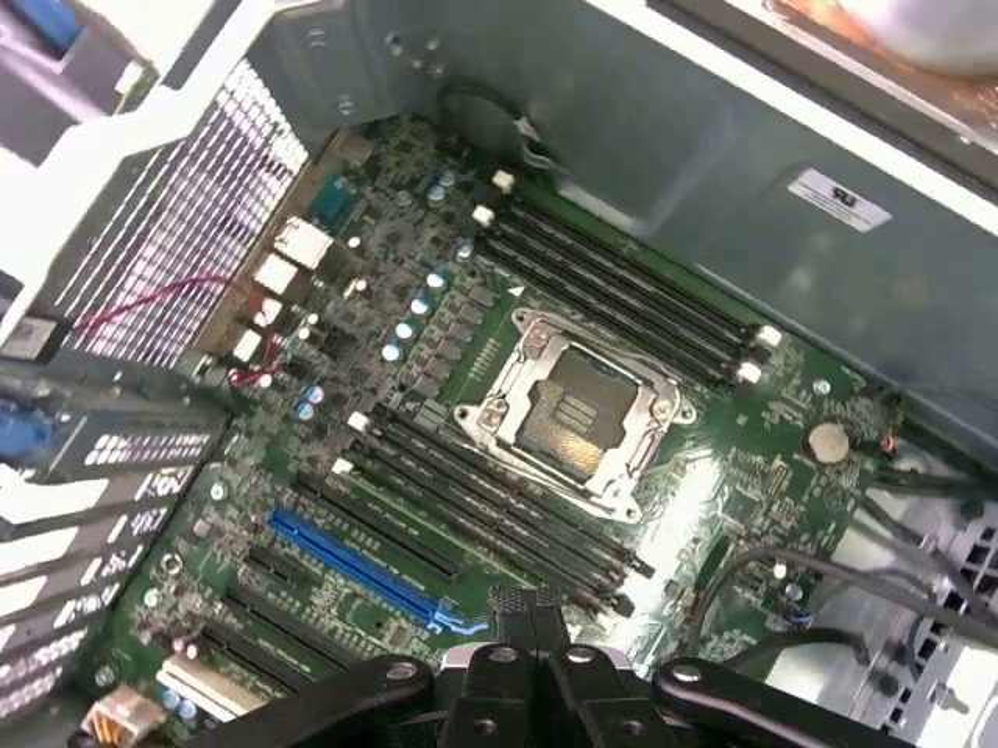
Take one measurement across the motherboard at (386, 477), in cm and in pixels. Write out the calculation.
Real size ≈ 25.2 cm
Edge pixels: (221, 395), (685, 627)
Apparent size = √((685 − 221)² + (627 − 395)²) = 519 px
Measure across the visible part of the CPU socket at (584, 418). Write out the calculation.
Real size ≈ 8.4 cm
Edge pixels: (500, 371), (651, 456)
Apparent size = √((651 − 500)² + (456 − 371)²) = 173 px
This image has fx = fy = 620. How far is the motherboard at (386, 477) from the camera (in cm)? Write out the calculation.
Depth = focal length × real size ÷ apparent size = 620 × 25.2 ÷ 519 = 30.1 cm
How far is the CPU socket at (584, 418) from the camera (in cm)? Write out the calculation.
Depth = focal length × real size ÷ apparent size = 620 × 8.4 ÷ 173 = 30.1 cm
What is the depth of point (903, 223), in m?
0.19
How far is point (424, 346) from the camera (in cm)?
30.4
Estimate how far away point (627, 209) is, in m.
0.29
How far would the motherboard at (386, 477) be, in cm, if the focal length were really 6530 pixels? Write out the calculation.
Depth = focal length × real size ÷ apparent size = 6530 × 25.2 ÷ 519 = 317.1 cm
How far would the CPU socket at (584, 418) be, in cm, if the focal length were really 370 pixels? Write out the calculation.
Depth = focal length × real size ÷ apparent size = 370 × 8.4 ÷ 173 = 18.0 cm
